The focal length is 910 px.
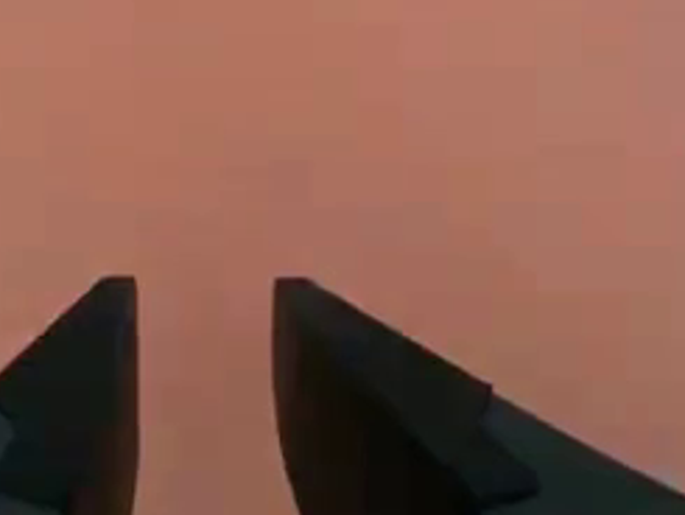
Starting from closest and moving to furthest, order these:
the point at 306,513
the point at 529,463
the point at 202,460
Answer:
1. the point at 529,463
2. the point at 306,513
3. the point at 202,460

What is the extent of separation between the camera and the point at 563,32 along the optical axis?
5.96 inches

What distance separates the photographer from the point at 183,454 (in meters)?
0.134

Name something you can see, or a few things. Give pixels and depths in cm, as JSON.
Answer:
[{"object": "orange-red sheet", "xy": [202, 225], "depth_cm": 14.0}]

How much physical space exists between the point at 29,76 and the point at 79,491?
0.098 metres

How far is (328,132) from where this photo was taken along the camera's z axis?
5.69 inches

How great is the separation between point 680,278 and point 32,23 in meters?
0.107

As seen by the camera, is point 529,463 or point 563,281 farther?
point 563,281

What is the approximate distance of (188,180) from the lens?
0.141m

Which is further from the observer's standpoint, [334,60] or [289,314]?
[334,60]

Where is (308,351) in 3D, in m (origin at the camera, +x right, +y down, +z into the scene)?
(-0.004, 0.009, 0.091)

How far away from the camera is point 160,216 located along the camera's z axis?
139 mm

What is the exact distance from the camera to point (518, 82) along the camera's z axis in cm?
14.9

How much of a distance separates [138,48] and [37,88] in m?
0.018

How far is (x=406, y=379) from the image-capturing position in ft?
0.270

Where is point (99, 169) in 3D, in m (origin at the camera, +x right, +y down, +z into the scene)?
(-0.038, -0.014, 0.140)

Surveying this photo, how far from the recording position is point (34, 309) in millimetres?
135
